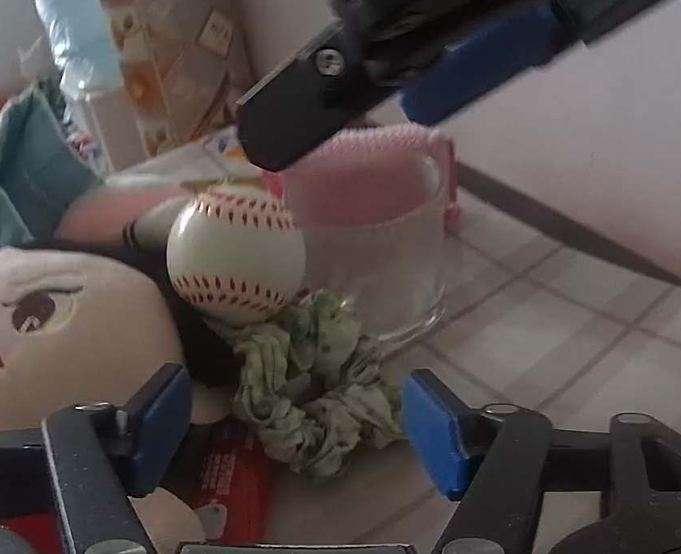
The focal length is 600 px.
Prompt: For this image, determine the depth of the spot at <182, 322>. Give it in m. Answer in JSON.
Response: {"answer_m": 0.234}

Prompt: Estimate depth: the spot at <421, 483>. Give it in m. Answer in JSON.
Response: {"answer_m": 0.222}

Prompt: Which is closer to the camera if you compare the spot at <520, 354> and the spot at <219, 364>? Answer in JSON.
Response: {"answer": "spot at <219, 364>"}

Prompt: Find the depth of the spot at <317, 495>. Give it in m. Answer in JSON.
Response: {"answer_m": 0.227}

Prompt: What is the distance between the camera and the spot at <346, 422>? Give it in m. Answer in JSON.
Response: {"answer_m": 0.235}

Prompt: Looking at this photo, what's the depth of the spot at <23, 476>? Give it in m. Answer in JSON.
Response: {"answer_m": 0.084}

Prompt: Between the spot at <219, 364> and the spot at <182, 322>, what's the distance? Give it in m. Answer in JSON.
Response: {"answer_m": 0.023}

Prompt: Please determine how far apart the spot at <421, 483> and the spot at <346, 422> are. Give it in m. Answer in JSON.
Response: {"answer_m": 0.039}

